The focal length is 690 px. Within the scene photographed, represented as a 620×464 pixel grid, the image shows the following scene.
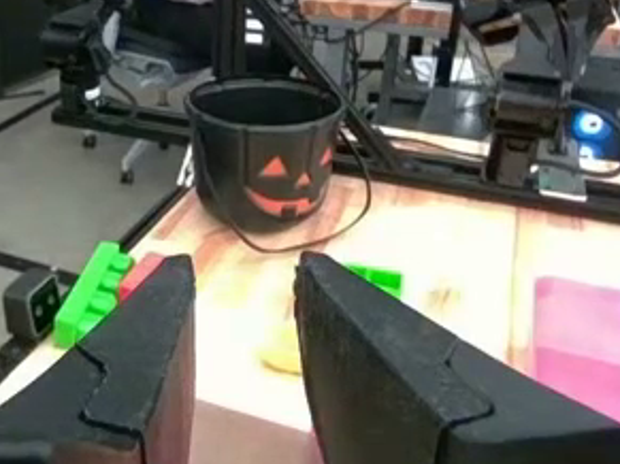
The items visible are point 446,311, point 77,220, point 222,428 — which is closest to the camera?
point 222,428

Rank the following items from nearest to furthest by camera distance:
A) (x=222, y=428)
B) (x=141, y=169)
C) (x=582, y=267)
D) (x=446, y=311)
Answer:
(x=222, y=428) → (x=446, y=311) → (x=582, y=267) → (x=141, y=169)

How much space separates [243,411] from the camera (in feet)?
1.743

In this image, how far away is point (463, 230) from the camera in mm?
802

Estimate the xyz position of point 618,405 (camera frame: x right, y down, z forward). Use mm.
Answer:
(232, 131, 588)

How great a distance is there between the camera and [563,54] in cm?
69.2

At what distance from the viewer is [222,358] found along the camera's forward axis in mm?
584

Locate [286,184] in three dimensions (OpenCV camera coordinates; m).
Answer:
(-0.026, -0.050, 0.714)

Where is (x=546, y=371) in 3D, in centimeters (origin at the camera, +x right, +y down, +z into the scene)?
(18.8, 11.2, 61.4)

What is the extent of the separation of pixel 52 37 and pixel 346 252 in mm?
518

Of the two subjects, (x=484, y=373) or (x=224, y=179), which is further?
(x=224, y=179)

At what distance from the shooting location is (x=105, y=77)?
38.40 inches

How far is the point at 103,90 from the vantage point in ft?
3.256

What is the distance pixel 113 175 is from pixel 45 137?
51.5 centimetres

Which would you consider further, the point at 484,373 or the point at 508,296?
the point at 508,296

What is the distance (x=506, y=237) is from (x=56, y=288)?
0.485 m

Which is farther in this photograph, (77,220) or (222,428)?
(77,220)

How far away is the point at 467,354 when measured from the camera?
0.259 feet

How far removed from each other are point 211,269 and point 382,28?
1275 millimetres

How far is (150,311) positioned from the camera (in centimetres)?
8.4

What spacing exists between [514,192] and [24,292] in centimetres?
57.4

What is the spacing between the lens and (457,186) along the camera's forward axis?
86.8 cm

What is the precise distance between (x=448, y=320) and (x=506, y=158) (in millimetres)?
276
